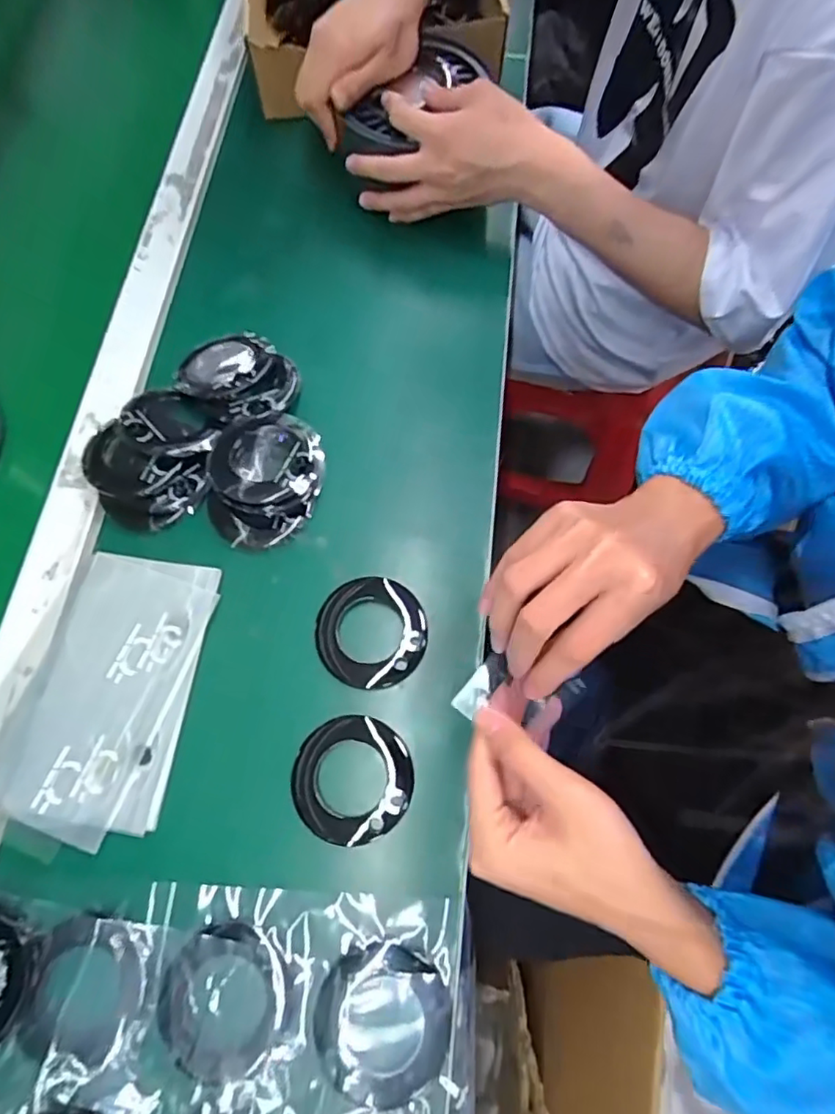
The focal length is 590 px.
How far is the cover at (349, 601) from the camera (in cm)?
41.2
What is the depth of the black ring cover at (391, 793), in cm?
38.0
